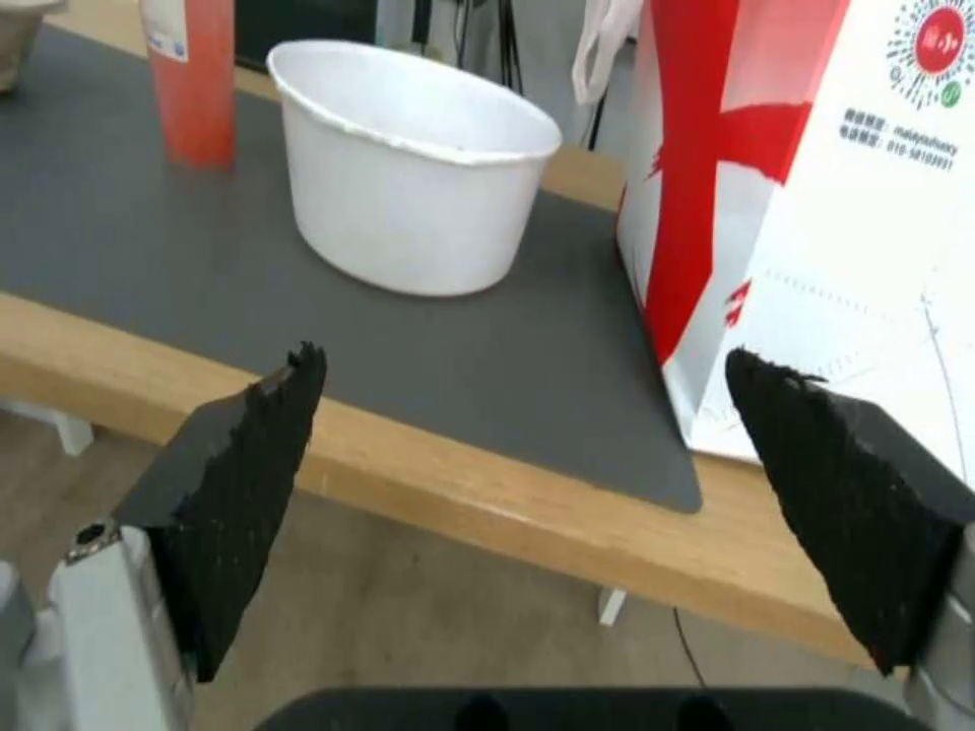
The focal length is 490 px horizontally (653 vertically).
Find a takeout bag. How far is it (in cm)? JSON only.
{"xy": [797, 221], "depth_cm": 26.4}
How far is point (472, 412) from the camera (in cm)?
30.3
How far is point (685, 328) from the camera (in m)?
0.319
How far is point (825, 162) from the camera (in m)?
0.252
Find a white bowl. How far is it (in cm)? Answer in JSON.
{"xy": [417, 158], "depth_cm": 30.3}
